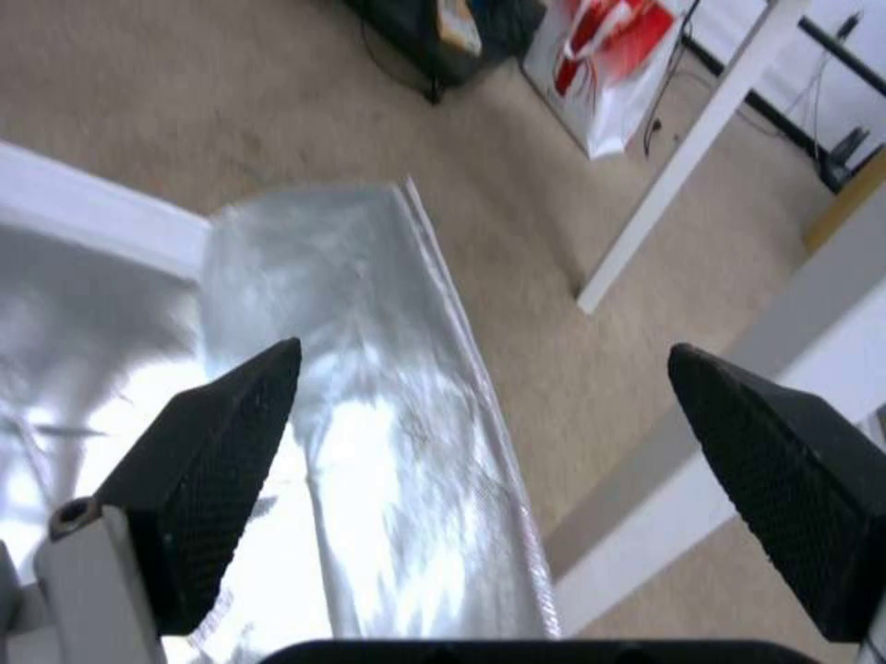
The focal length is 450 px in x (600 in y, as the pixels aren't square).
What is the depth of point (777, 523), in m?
0.084
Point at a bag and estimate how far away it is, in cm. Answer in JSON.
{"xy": [598, 56], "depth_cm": 102.6}
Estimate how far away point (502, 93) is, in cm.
110.1
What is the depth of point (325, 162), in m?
0.699
